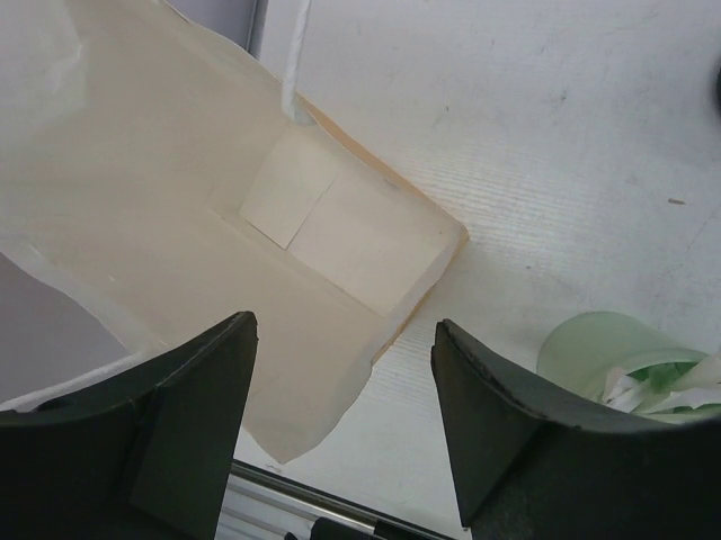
Input: Estimate how far from the lens the point at x=453, y=344 is.
Output: 11.8 centimeters.
Input: Order the point at x=326, y=118 and the point at x=243, y=381 by distance to the camera: which is closest?
Output: The point at x=243, y=381.
Input: Could you work out the distance between the point at x=650, y=45 and the point at x=453, y=344?
Output: 37.7 centimeters.
Input: Which would the camera see as farther away: the point at x=633, y=340 or the point at x=623, y=95?
Output: The point at x=623, y=95.
Input: the point at x=336, y=143 further than 20 centimeters from cam
Output: Yep.
